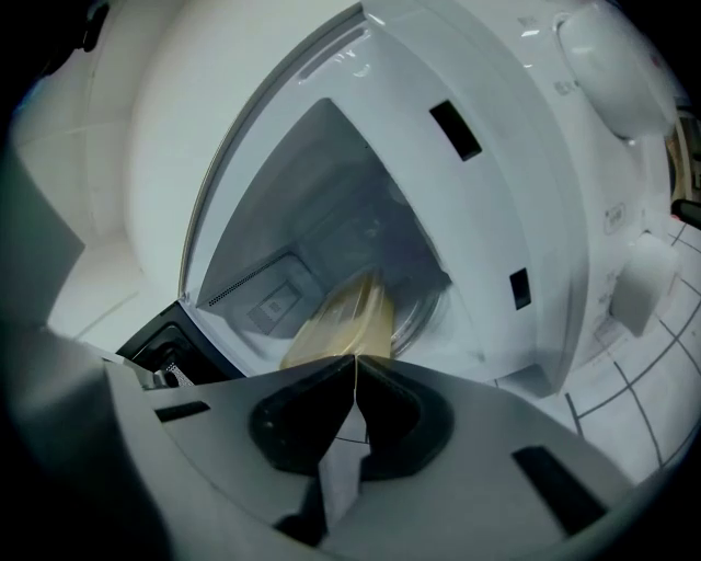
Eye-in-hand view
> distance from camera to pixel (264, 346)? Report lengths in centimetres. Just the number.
25.6
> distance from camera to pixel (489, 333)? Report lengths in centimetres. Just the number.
7.9
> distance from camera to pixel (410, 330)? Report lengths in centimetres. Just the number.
16.0
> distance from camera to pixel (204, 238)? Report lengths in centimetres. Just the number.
10.6
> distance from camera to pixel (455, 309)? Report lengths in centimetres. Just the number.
14.3
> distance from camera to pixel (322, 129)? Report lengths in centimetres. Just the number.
7.0
